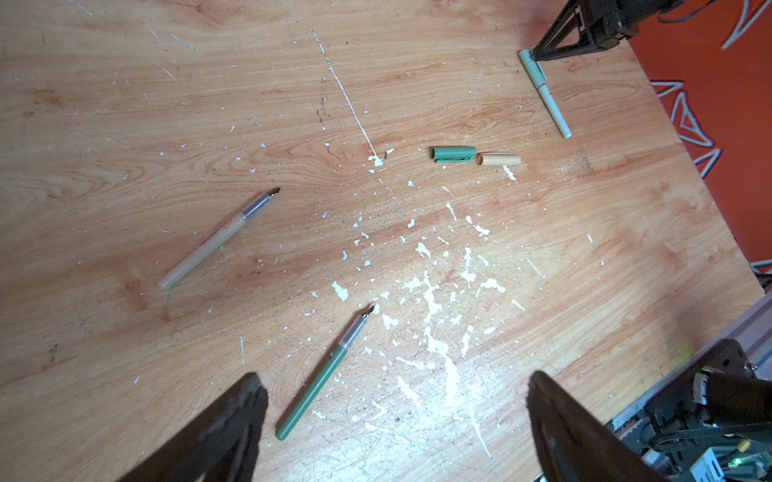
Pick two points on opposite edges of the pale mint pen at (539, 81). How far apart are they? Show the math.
True span ≈ 14.3 cm
Edges: (523, 50), (569, 137)
Span in the image = √((569 - 523)² + (137 - 50)²) = 98 px
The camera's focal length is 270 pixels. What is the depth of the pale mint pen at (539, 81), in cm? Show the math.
Distance from the camera = focal length · true span / span in the image = 270 · 14.3 / 98 = 39.4 cm
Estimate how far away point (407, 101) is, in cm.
33.8
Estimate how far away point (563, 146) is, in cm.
39.2
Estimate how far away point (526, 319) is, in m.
0.31
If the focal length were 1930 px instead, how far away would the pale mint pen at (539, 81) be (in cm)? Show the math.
Distance from the camera = focal length · true span / span in the image = 1930 · 14.3 / 98 = 281.6 cm
